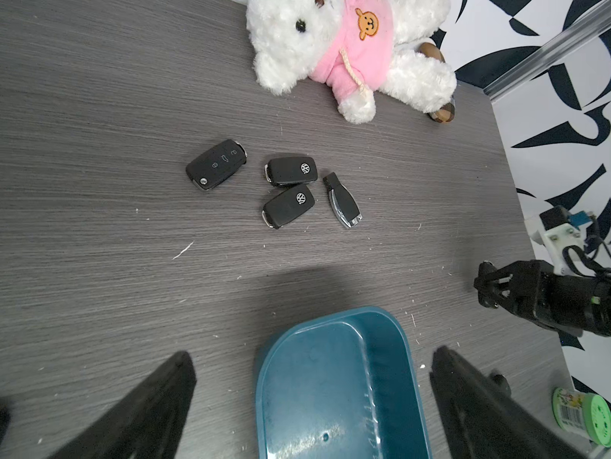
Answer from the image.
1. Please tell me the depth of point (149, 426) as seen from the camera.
3.1 inches
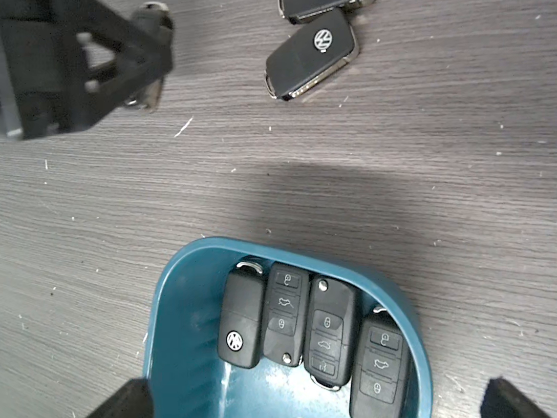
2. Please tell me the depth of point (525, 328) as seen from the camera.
6.9 inches
